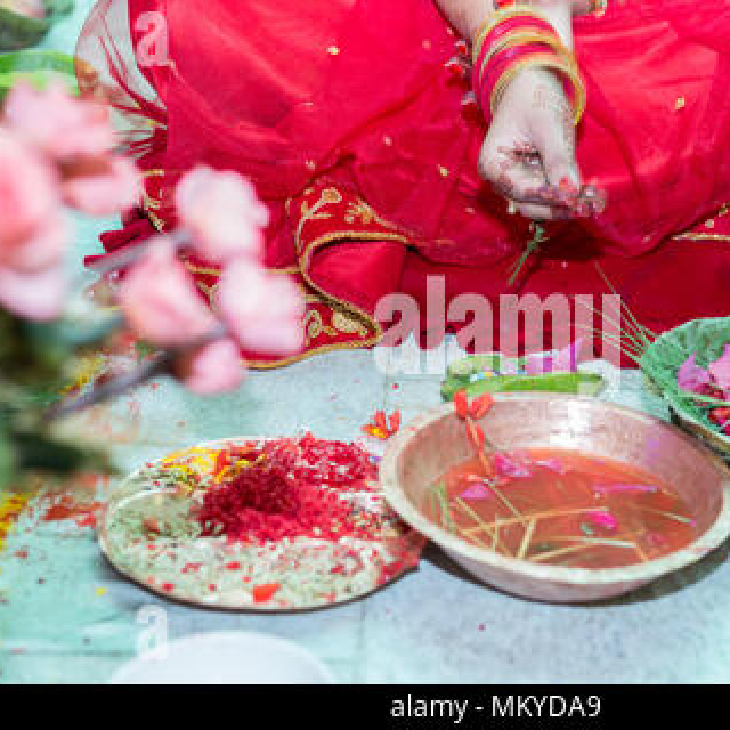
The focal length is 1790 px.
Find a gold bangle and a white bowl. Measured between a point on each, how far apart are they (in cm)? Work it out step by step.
Gold bangle: at (544, 65), depth ≈ 143.6 cm
White bowl: at (224, 662), depth ≈ 112.6 cm
Difference across the image ≈ 47.6 cm
Depth difference = 143.6 − 112.6 = 31.0 cm
Straight-line distance = √(difference across the image² + depth difference²) = √(47.6² + 31.0²) = 56.8 cm
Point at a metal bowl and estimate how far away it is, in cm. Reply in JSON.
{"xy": [562, 434], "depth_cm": 134.1}
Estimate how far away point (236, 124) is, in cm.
156.0
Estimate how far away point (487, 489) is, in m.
1.29
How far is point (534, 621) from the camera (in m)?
1.23
